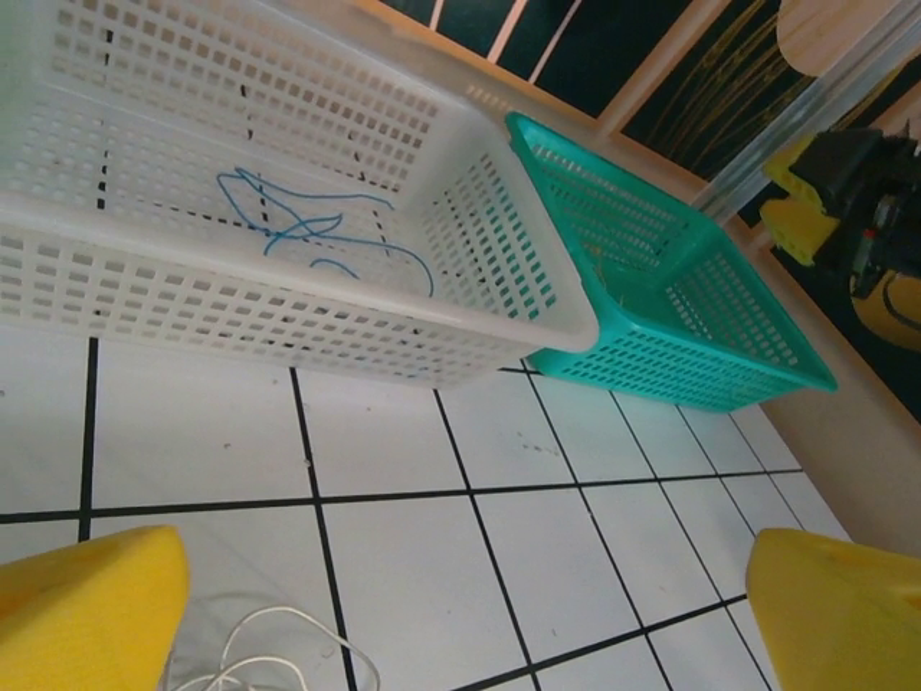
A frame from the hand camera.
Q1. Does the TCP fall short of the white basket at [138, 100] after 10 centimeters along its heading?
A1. Yes.

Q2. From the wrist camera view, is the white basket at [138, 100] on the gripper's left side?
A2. Yes.

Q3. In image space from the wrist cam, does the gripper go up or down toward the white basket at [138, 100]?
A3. Up.

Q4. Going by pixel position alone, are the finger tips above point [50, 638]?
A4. Yes.

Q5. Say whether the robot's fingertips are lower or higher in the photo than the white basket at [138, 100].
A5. Lower.

